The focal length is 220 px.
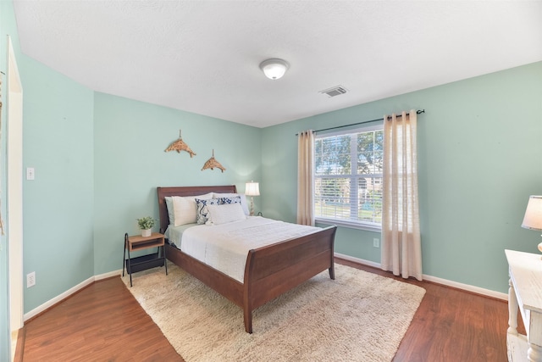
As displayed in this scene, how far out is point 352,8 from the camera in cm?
156

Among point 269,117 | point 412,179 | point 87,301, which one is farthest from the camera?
point 269,117

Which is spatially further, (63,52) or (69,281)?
(69,281)

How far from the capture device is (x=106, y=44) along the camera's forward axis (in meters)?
1.96

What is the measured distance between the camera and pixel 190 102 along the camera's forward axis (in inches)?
134

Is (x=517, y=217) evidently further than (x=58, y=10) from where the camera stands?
Yes

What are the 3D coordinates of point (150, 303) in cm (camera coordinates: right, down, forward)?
(-129, 131, 239)

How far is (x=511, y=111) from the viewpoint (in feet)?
7.86

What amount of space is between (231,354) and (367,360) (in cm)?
101

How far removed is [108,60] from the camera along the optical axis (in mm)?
2215

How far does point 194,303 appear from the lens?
2400 millimetres

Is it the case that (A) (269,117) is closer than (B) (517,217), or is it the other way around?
(B) (517,217)

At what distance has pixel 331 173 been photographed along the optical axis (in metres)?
3.93

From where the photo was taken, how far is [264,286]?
2.09m

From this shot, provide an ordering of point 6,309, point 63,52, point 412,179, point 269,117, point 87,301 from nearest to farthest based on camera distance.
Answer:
point 6,309 < point 63,52 < point 87,301 < point 412,179 < point 269,117

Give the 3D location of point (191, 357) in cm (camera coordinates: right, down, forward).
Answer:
(-59, 131, 166)

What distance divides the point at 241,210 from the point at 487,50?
3.41 meters

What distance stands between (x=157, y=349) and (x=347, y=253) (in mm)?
2896

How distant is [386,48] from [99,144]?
355 cm

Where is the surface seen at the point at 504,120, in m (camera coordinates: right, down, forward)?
(2.55, -0.66, 2.44)

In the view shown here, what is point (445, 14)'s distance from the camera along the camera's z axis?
1.62 metres

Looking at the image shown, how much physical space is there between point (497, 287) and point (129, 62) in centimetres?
460

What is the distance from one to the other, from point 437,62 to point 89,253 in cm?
458
